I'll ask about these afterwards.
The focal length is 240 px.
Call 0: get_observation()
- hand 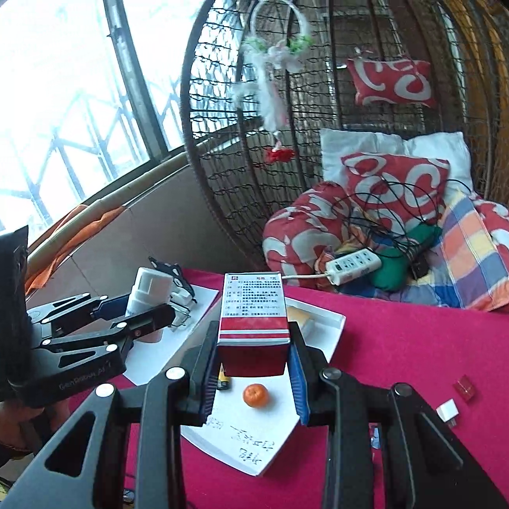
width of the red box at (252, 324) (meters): 0.030
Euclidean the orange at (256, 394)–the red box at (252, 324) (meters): 0.287
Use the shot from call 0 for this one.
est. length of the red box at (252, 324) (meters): 0.055
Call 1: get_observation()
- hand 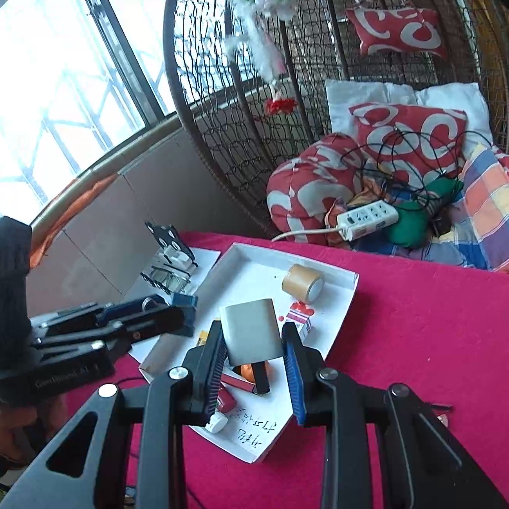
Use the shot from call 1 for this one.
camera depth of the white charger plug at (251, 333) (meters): 0.102
